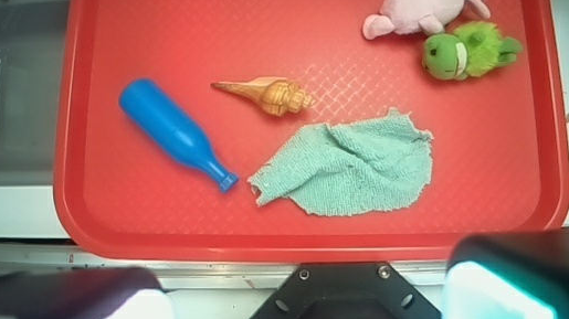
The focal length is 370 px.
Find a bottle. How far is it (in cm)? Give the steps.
Pixel: (145, 103)
Opposite edges: (127, 86), (232, 186)
Span in pixels = sqrt((232 - 127)**2 + (186 - 86)**2) = 145 px
Actual span ~ 11.4 cm
Depth = focal length * actual span / span in pixels = 370 * 11.4 / 145 = 29.1 cm
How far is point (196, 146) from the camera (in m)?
0.273
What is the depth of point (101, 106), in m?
0.300
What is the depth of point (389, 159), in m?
0.287
